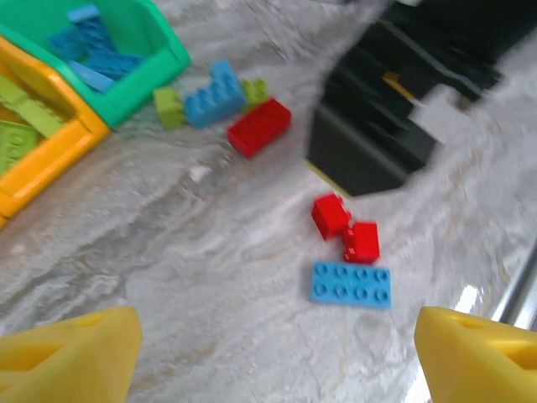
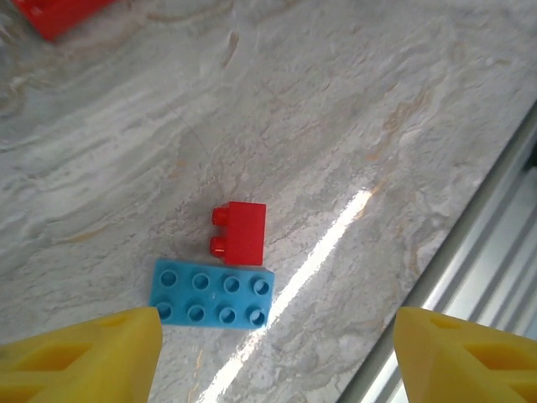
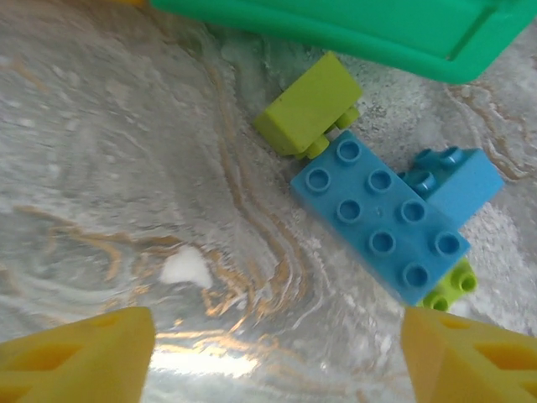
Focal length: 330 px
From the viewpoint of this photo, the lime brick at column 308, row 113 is 0.112 meters away.
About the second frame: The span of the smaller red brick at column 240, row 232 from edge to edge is 0.022 meters.
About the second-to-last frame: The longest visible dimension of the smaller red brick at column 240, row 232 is 0.032 meters.
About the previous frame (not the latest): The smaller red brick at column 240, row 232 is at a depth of 0.165 meters.
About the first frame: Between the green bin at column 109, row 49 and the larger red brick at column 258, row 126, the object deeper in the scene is the green bin.
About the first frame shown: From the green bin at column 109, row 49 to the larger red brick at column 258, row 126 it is 0.214 meters.
